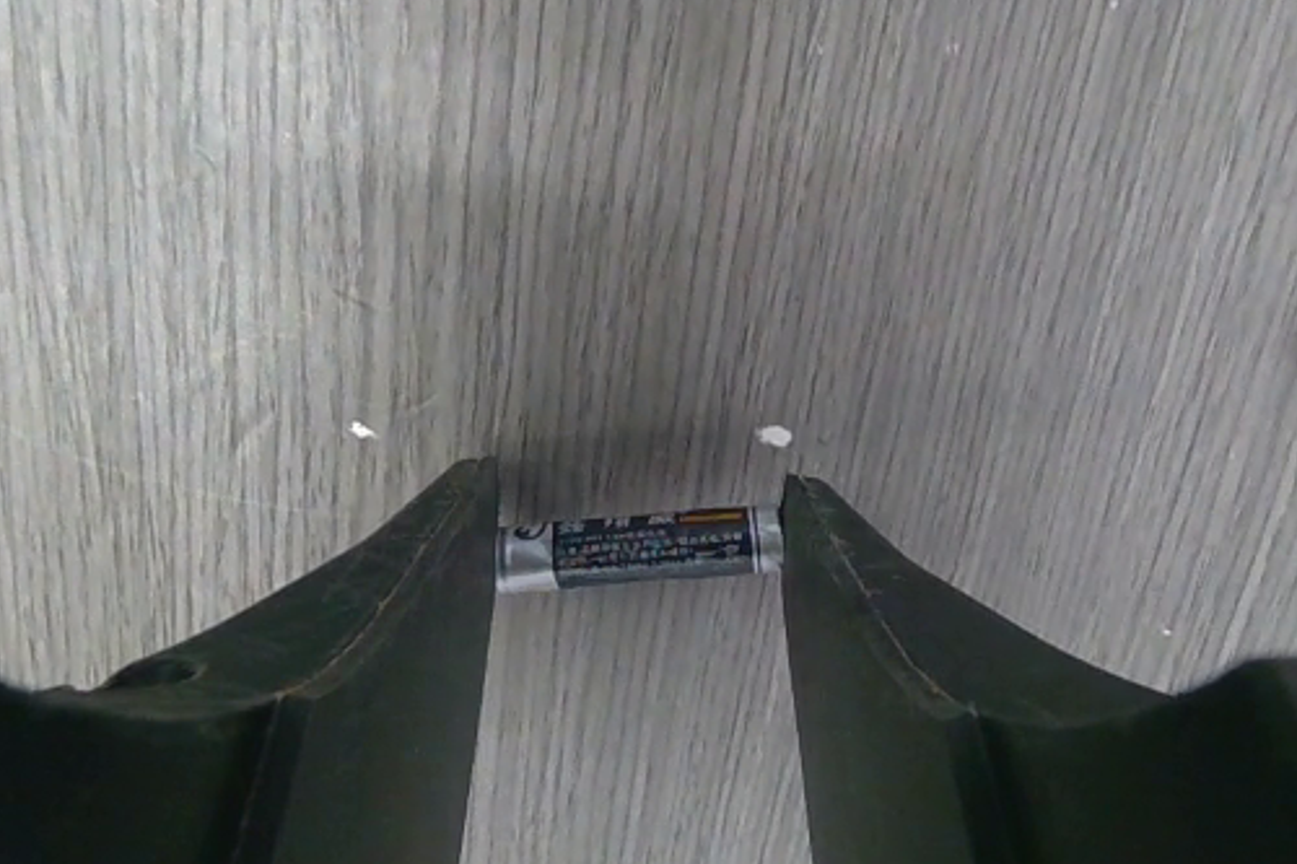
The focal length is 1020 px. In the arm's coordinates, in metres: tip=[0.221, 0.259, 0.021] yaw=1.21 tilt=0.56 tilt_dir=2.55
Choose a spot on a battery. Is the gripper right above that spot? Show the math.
Battery: pixel (701, 543)
Where the gripper would land: (632, 470)
Gap right in the image: about 0.008 m
Gap up in the image: about -0.007 m
Image right, in the arm's axes = (cos(yaw), sin(yaw)) = (cos(1.21), sin(1.21)) = (0.353, 0.936)
Image up, in the arm's axes = (-sin(yaw), cos(yaw)) = (-0.936, 0.353)
Move = gap right * image right + gap up * image up = 0.008 * (0.353, 0.936) + (-0.007) * (-0.936, 0.353) = (0.009, 0.005) m
New position = tip + move = (0.221, 0.259) + (0.009, 0.005) = (0.230, 0.264) m
Length of the move = sqrt(0.009^2 + 0.005^2) = 0.010 m
Lined up (within 0.02 m)? 0.010 < 0.02, so yes
